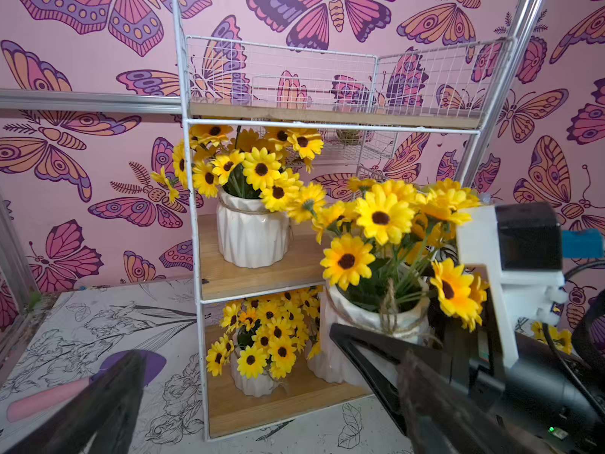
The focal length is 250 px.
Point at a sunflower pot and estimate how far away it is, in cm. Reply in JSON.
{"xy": [251, 229], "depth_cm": 27.9}
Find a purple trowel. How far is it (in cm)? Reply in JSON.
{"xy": [45, 399], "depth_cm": 38.5}
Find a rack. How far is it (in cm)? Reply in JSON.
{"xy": [433, 89], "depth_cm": 66.5}
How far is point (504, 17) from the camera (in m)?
0.630
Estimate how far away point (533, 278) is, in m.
0.141
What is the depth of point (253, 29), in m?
0.519
